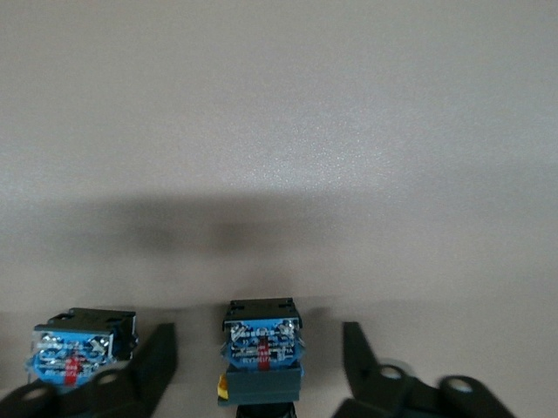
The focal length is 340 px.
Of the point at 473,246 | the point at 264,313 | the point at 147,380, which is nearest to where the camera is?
the point at 147,380

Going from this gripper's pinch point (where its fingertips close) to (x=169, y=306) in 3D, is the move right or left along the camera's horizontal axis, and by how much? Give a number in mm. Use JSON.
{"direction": "left", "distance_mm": 47}

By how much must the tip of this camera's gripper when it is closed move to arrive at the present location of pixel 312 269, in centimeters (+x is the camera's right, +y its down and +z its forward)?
(2.7, -2.9, 1.4)

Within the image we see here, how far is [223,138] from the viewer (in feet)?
0.56

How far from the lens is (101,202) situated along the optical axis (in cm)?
17.1

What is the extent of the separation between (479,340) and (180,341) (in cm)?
16.3

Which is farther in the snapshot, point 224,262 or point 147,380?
point 224,262

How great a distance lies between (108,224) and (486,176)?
0.20 meters

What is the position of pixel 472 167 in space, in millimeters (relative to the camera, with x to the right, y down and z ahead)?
(102, -23, 180)

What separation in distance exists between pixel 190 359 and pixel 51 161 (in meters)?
0.12

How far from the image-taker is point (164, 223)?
0.567 ft

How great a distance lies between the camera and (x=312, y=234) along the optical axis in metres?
0.18

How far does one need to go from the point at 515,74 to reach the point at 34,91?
9.77 inches

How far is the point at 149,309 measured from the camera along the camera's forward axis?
175mm

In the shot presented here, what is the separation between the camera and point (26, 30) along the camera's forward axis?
0.16m

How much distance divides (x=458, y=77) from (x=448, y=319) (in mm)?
130

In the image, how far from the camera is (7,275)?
0.558ft

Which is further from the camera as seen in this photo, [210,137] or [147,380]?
[210,137]

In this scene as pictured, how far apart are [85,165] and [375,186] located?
14.9 centimetres

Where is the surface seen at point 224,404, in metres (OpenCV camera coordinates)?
(-0.026, 0.090, 0.155)

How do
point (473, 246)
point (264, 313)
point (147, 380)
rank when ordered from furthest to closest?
point (473, 246), point (264, 313), point (147, 380)

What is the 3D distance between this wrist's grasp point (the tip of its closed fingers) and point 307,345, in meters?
0.03

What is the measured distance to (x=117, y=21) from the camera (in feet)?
0.55

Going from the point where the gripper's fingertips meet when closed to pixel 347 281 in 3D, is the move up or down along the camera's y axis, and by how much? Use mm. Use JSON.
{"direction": "up", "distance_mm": 22}

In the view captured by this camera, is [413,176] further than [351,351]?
Yes

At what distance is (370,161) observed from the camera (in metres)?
0.18

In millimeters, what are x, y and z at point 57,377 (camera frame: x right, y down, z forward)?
(-98, 74, 147)
